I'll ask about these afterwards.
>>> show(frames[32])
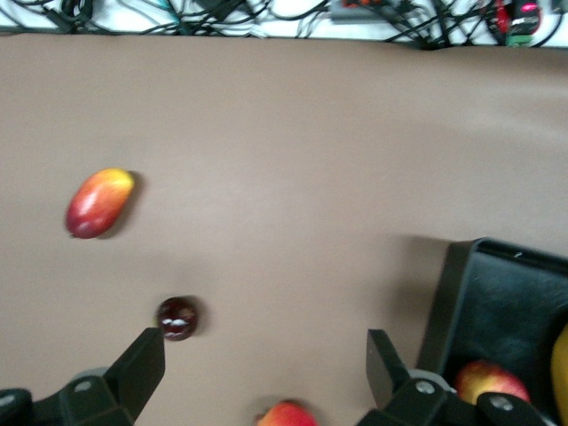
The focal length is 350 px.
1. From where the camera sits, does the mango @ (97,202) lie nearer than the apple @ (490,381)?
No.
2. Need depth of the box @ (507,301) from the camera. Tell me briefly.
That's 45.0 centimetres.
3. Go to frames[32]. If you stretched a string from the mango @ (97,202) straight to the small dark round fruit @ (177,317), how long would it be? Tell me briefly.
Somewhere around 19.7 centimetres.
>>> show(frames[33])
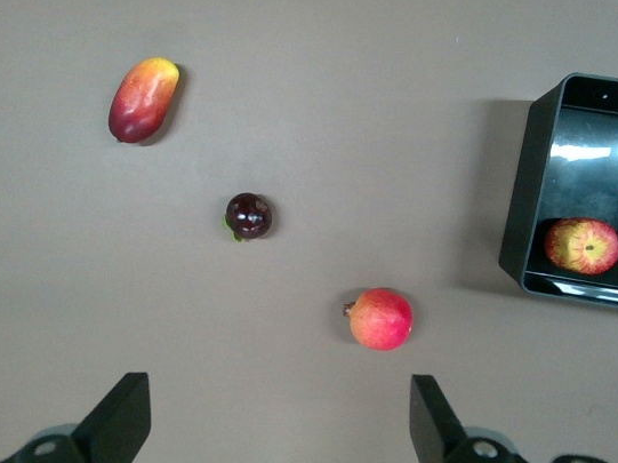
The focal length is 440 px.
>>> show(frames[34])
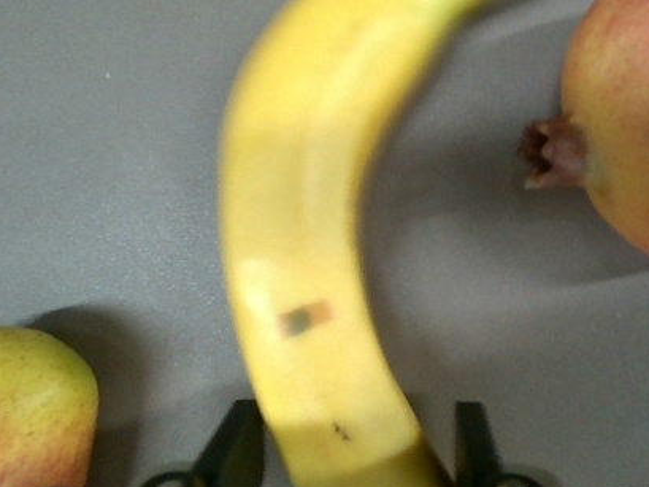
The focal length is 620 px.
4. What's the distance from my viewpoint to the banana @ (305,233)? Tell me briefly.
The banana @ (305,233) sits about 13.8 centimetres away.
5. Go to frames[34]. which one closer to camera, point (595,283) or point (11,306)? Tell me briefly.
Should be point (595,283).
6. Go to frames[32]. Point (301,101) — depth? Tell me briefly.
Around 49.2 centimetres.
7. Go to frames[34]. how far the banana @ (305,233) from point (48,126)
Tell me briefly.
About 9.7 centimetres apart.
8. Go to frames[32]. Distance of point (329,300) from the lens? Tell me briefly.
48.3 centimetres or so.
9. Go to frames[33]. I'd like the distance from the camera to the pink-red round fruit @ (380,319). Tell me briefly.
Looks like 54.3 centimetres.
